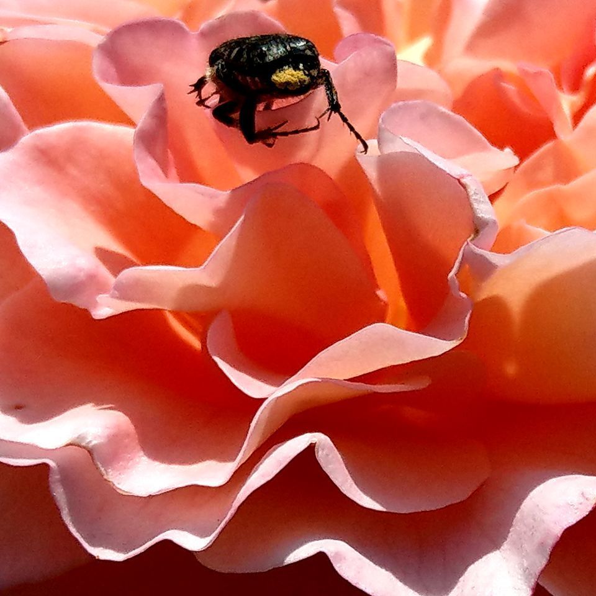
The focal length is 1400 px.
Query: Let me know whether the pink rose petal at 209,144 exceeds 1.9 inches in width. (Y/N)
Result: N
Query: Range to the beetle at 266,82? Report lengths in inches. Answer in a sentence.
Result: The depth of the beetle at 266,82 is 5.6 inches.
